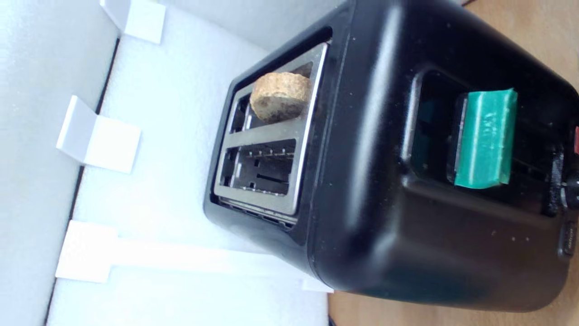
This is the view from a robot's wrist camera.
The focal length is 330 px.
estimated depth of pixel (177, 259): 43.8 centimetres.
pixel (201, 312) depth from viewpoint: 43.8 centimetres.
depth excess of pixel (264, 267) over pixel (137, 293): 8.6 centimetres.
